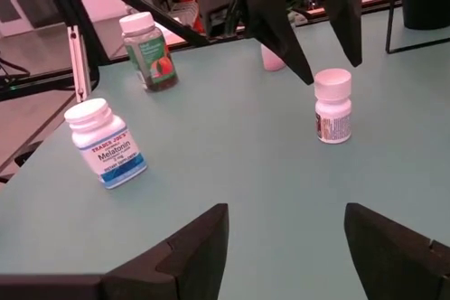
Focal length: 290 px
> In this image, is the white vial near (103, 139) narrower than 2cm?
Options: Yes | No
No
